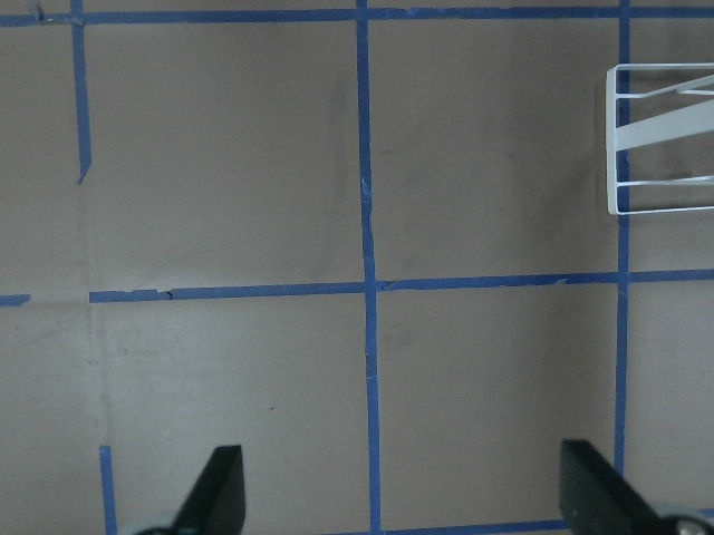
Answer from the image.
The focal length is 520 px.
> Range to the spot at pixel x=662, y=433 (centimeters)? Digits only.
50.2
> Estimate the camera's range to the spot at pixel x=56, y=212. Use centimeters. Digits only.
45.3
> What is the depth value of the spot at pixel x=77, y=116 (centimeters)? Digits only.
44.7
> How far from the camera would you say the spot at pixel x=76, y=428 is (centimeters)? Digits only.
47.1
> Find the distance between the spot at pixel x=450, y=133 and the camera. Use centimeters. Digits only.
46.5
> Give the depth of the spot at pixel x=508, y=271 relative to the camera. Use centimeters. Digits only.
47.9
> Could you tell me how far apart the spot at pixel x=450, y=133 and the spot at pixel x=669, y=391 really are (centimeters)? Digits only.
32.6
